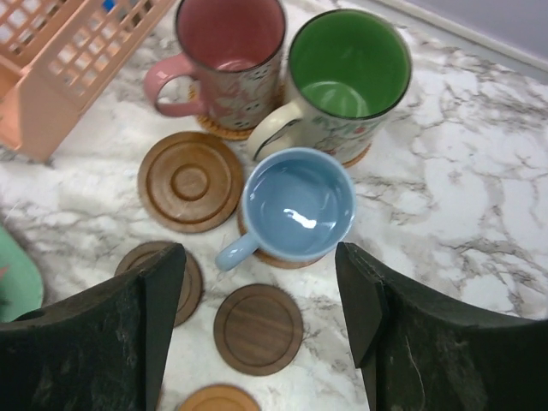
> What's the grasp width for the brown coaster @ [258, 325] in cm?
8.9 cm.
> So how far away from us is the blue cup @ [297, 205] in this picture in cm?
35.0 cm.
